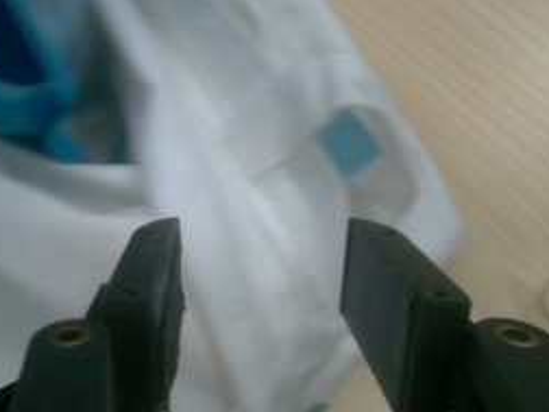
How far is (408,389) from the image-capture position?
75 millimetres

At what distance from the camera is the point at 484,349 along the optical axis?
0.220 feet

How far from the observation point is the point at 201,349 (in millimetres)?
173

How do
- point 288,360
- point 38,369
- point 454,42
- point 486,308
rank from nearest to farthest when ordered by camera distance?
point 38,369, point 288,360, point 486,308, point 454,42

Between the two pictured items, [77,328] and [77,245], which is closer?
[77,328]

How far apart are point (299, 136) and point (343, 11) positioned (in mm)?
96

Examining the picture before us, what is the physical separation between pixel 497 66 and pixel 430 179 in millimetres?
87

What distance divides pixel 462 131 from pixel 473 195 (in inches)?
1.34

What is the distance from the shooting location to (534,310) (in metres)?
0.206

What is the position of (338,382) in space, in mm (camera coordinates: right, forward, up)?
(24, 184, -68)

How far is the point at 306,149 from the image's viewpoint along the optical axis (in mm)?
213

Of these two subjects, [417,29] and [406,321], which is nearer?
[406,321]

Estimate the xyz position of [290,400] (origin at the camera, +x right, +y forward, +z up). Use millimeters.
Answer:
(6, 176, -73)

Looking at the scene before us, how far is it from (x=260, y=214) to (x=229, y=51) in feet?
0.262

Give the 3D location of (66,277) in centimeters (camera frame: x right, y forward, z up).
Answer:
(-8.3, 18.1, -2.9)

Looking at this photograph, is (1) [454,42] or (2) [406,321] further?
(1) [454,42]

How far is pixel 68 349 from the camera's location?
60 mm

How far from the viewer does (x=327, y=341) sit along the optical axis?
0.187 m

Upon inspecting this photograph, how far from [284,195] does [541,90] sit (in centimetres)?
14.9

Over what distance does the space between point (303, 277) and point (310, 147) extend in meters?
0.059

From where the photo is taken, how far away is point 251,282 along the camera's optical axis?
0.608ft

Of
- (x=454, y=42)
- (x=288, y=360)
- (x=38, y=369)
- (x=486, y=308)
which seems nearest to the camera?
(x=38, y=369)

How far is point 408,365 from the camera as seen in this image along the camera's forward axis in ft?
0.244
